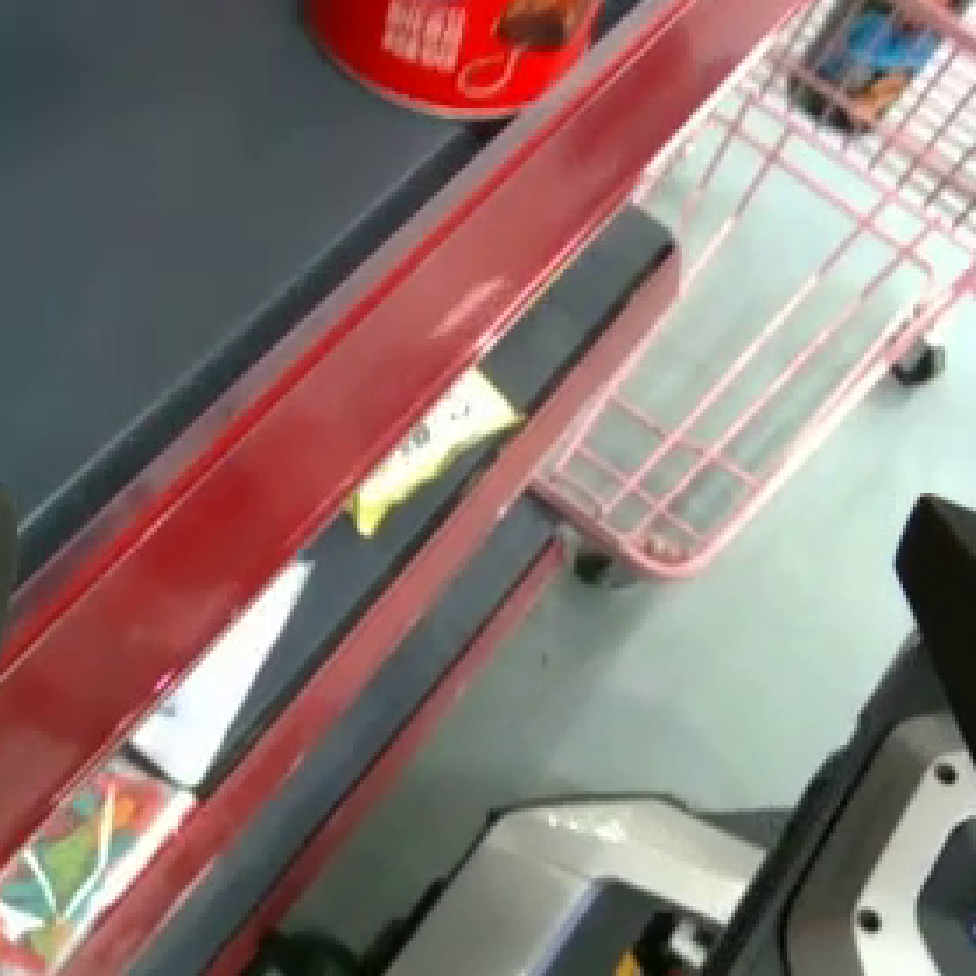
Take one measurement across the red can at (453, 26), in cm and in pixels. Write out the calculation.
Actual span: about 6.0 cm
Endpoints: (309, 26), (589, 26)
Apparent span = 589 - 309 = 280 px
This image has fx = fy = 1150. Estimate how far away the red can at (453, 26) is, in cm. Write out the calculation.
Distance = focal length * actual span / apparent span = 1150 * 6.0 / 280 = 24.6 cm
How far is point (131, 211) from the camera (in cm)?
22.6
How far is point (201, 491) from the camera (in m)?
0.212
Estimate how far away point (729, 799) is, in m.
1.214
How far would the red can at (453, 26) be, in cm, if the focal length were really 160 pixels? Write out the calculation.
Distance = focal length * actual span / apparent span = 160 * 6.0 / 280 = 3.4 cm
